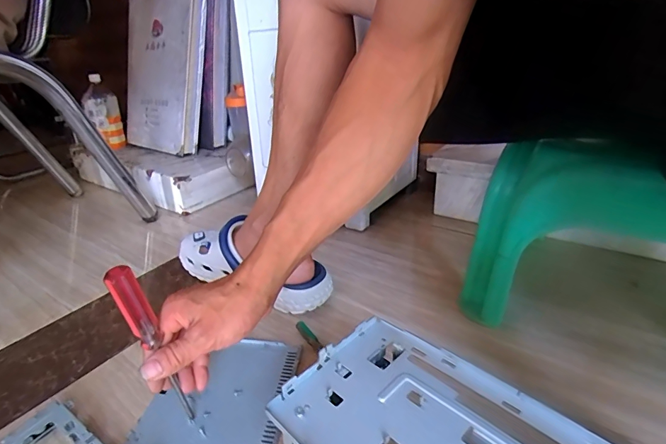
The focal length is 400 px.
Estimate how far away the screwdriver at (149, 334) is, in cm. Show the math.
Edge pixels: (112, 266), (194, 419)
Actual span across the view ≈ 16.2 cm
Span in the image = sqrt((194 - 112)^2 + (419 - 266)^2) = 174 px
Distance from the camera = focal length * actual span / span in the image = 400 * 16.2 / 174 = 37.2 cm
